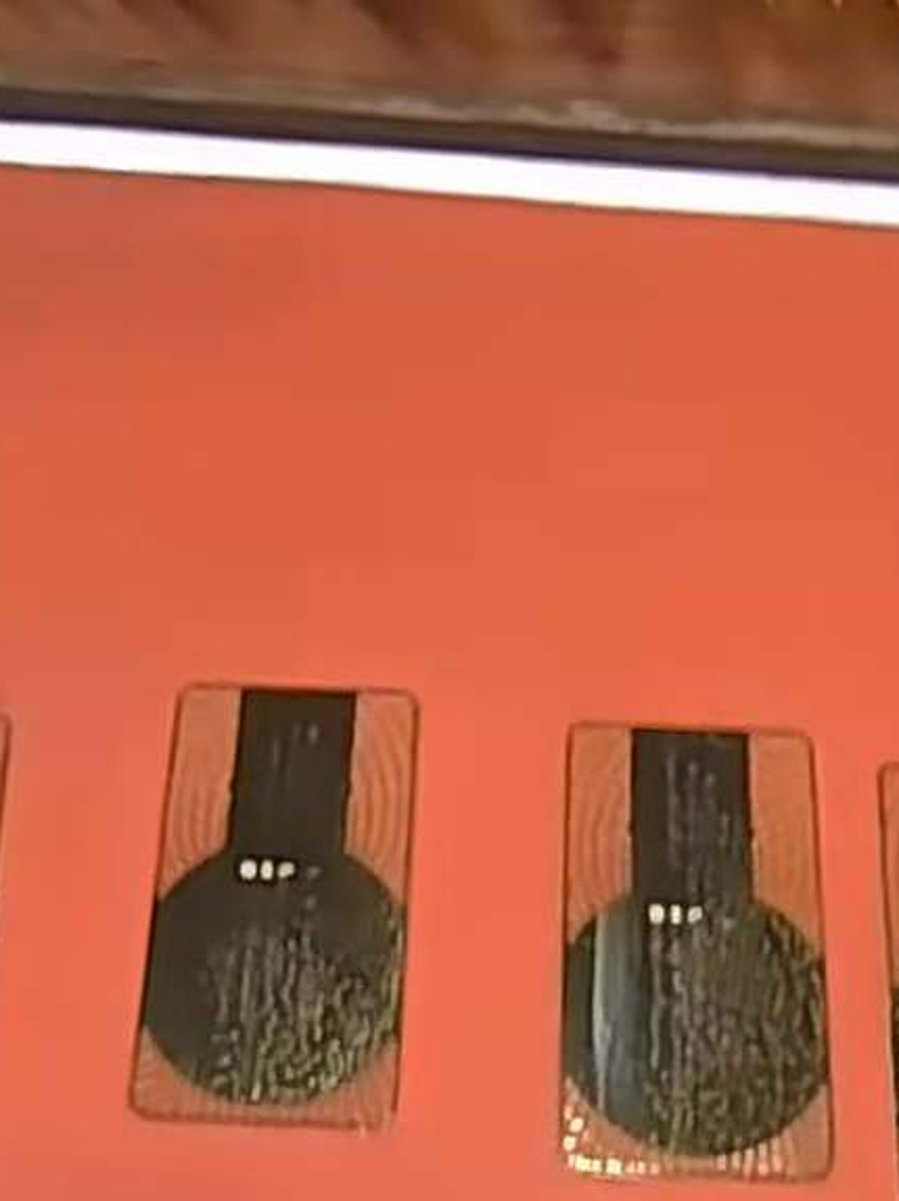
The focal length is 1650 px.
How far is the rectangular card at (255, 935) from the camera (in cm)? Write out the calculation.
Endpoints: (287, 688), (261, 1125)
True size ≈ 8.3 cm
Size in the image = √((287 - 261)² + (1125 - 688)²) = 438 px
Depth = focal length × true size / size in the image = 1650 × 8.3 / 438 = 31.3 cm
